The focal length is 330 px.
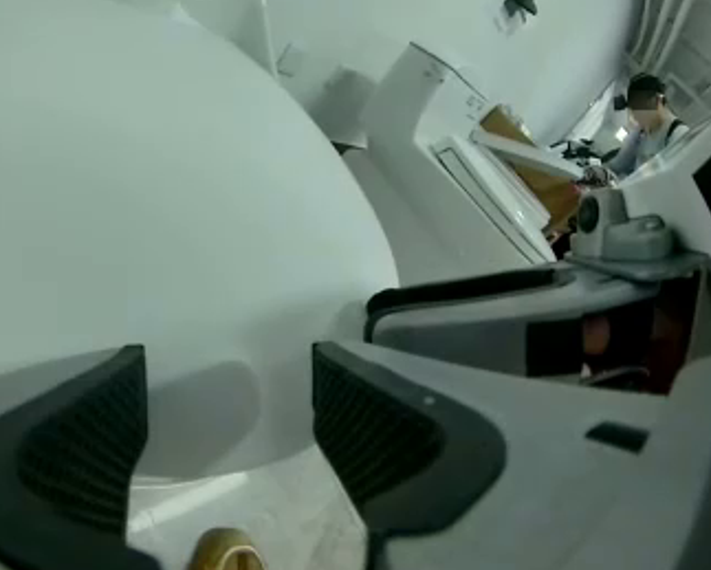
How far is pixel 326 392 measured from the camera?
0.116 metres

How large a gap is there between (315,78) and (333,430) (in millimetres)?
1089

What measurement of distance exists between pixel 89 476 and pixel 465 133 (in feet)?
4.374

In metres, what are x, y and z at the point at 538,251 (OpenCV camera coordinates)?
(0.469, -0.064, 0.876)

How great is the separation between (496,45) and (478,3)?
411 millimetres

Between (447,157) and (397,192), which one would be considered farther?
(397,192)

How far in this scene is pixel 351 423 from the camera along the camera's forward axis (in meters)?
0.109

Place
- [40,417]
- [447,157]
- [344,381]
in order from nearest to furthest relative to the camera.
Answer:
[40,417] < [344,381] < [447,157]

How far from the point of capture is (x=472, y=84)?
97.8 cm

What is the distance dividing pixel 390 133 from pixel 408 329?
3.099ft

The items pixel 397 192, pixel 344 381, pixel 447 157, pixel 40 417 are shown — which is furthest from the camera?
pixel 397 192

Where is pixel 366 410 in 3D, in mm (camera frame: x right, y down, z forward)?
(4, 36, 101)

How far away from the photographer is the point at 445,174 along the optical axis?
0.906m

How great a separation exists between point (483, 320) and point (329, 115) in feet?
4.029

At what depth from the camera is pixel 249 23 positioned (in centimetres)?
34.3

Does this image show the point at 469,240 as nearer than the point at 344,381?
No

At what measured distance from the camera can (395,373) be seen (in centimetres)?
10.1

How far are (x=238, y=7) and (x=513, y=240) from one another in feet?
2.719

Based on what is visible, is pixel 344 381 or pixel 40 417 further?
pixel 344 381

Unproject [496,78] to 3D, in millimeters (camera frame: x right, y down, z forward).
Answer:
(900, -1117, 1756)

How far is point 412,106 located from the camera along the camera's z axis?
2.959 ft

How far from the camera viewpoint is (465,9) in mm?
1083

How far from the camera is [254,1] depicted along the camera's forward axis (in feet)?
1.082
